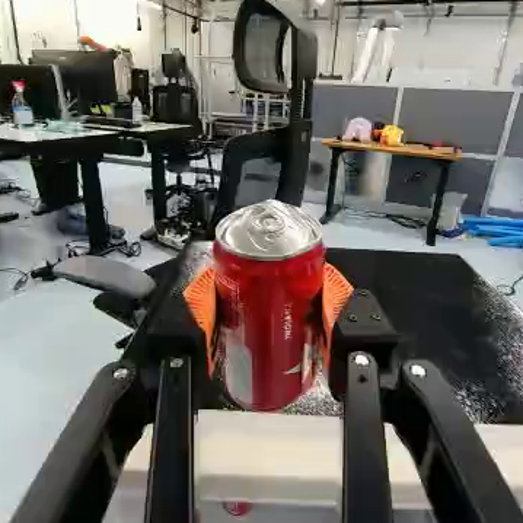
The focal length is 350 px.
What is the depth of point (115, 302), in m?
0.936
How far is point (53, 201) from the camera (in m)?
3.178
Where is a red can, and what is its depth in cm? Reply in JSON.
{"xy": [270, 249], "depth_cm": 15.5}
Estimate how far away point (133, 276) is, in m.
0.807
